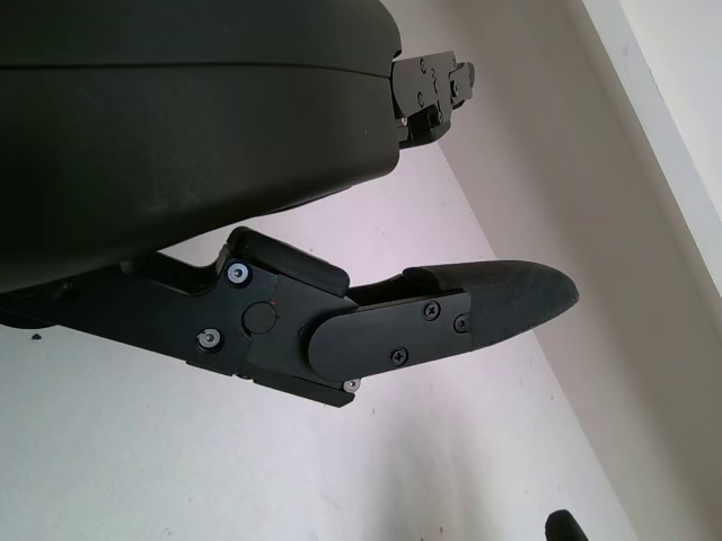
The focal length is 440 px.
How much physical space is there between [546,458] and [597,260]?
1.069 ft

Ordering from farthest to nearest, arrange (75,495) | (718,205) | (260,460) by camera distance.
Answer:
(718,205), (260,460), (75,495)

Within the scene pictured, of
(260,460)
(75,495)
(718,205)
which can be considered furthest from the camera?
(718,205)

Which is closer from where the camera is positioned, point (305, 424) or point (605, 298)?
point (305, 424)

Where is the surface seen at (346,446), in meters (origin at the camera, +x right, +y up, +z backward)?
(-0.006, -0.086, -0.211)

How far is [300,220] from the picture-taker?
0.272m

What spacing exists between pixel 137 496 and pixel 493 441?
272 millimetres

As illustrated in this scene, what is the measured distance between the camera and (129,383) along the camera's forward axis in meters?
0.146

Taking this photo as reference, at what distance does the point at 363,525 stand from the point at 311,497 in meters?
0.034

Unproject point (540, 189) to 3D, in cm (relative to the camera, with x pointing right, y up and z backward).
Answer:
(26.0, 11.1, -63.5)

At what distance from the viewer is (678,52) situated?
22.37 inches

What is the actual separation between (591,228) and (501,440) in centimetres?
39.8

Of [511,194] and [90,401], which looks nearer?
[90,401]

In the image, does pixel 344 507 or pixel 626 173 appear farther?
pixel 626 173

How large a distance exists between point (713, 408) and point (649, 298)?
6.84 inches

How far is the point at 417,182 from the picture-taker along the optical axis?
488 mm

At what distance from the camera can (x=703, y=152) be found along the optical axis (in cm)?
56.7

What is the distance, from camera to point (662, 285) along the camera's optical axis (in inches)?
23.72

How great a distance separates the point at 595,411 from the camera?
0.625 meters

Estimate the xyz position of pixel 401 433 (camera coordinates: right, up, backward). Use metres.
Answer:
(0.023, -0.094, -0.249)

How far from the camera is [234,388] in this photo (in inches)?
6.93

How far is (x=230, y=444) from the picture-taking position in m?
0.165

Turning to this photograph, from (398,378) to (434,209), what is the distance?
270 mm
